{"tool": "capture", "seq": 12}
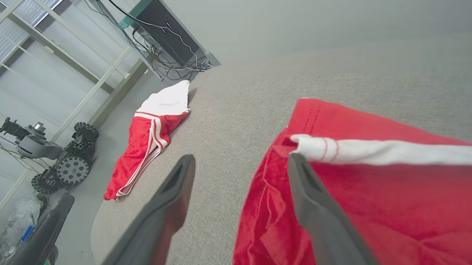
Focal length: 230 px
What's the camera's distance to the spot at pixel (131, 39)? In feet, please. Maybe 5.0 ft.
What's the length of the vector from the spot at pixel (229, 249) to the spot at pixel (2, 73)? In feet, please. Around 8.2 ft.
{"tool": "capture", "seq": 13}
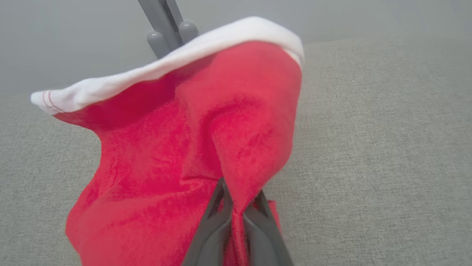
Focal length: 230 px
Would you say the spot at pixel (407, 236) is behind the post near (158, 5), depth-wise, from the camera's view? no
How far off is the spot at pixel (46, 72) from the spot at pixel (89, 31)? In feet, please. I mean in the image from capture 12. The distance is about 1.7 ft.
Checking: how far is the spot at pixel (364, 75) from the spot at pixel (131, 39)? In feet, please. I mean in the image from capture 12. roughly 5.2 ft
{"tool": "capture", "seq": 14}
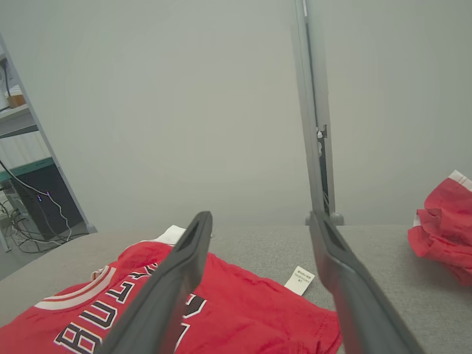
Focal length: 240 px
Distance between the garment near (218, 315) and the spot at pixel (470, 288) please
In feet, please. My estimate is 0.9 ft.
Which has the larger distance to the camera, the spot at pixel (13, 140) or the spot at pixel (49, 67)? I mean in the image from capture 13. I think the spot at pixel (49, 67).
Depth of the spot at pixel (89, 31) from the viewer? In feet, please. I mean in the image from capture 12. Somewhere near 6.7 ft.
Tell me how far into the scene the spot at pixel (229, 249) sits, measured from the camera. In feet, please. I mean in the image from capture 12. Close to 0.8 ft.
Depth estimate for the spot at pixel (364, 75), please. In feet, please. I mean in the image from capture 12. About 0.9 ft from the camera.
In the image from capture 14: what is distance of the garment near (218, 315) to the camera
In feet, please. That's 0.8 ft.
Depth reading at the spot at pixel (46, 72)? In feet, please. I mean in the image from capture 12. 6.4 ft from the camera.
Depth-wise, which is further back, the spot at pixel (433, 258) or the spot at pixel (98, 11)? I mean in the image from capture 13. The spot at pixel (98, 11) is further.
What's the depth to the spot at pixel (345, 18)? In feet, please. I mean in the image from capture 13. I'd say 1.7 ft.
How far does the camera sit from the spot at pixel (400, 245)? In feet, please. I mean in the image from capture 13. The depth is 0.5 ft.
